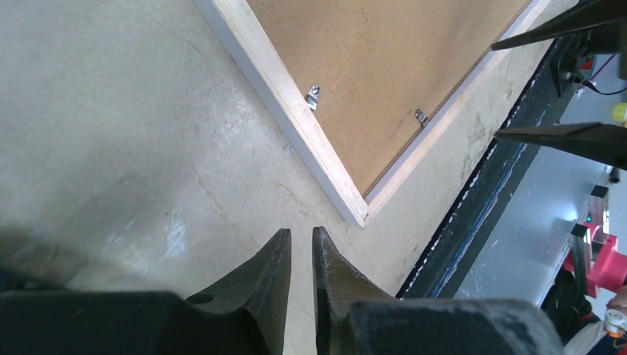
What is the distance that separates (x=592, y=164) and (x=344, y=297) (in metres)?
0.89

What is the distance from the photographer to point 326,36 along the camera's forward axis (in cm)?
20.0

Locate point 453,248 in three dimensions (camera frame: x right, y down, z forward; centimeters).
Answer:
(17.4, 8.8, 40.4)

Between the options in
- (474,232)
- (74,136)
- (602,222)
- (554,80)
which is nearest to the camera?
(74,136)

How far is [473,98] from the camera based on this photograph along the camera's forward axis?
344mm

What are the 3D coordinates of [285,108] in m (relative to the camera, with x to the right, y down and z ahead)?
(-0.016, -0.039, 0.186)

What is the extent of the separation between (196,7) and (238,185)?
98 mm

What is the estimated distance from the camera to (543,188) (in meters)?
0.54

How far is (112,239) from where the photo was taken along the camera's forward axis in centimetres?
16.6

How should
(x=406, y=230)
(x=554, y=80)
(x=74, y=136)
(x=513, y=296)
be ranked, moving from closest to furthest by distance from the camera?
1. (x=74, y=136)
2. (x=406, y=230)
3. (x=554, y=80)
4. (x=513, y=296)

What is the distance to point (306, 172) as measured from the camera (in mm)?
233

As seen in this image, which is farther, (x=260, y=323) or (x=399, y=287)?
(x=399, y=287)

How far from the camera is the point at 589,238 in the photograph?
2.603 ft

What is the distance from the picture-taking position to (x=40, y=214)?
14.6 centimetres

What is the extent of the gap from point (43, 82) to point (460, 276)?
453 millimetres

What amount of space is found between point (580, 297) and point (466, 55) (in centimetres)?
114.6

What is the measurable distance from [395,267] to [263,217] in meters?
0.18

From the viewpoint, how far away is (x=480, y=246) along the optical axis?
44.5 centimetres

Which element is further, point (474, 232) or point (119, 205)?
point (474, 232)

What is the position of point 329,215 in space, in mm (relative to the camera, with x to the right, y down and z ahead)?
(13, 29, 259)

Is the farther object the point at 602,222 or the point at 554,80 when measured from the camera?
the point at 602,222

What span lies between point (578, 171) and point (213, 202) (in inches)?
29.63

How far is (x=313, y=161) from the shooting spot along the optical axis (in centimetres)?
21.6
